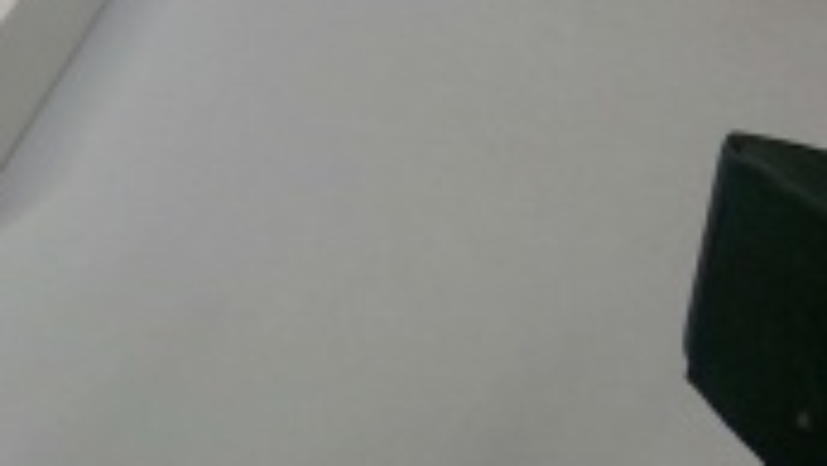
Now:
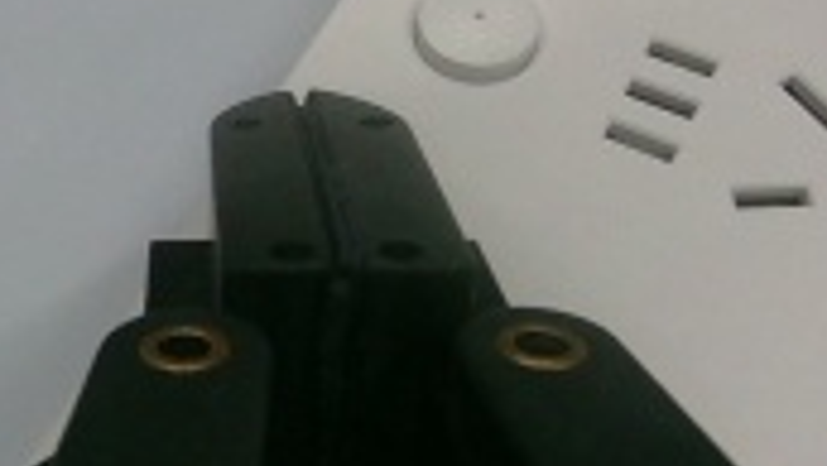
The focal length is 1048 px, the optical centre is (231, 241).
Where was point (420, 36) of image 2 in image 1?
out of view
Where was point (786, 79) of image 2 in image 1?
out of view
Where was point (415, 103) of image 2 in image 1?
out of view
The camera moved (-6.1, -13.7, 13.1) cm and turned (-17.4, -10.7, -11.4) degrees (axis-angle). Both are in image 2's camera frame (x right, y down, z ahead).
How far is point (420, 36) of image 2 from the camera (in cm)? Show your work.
Match in image 1: out of view, so can't triangulate
Estimated depth ≈ 12.2 cm
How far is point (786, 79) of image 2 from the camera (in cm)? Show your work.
Match in image 1: out of view, so can't triangulate
Estimated depth ≈ 11.6 cm
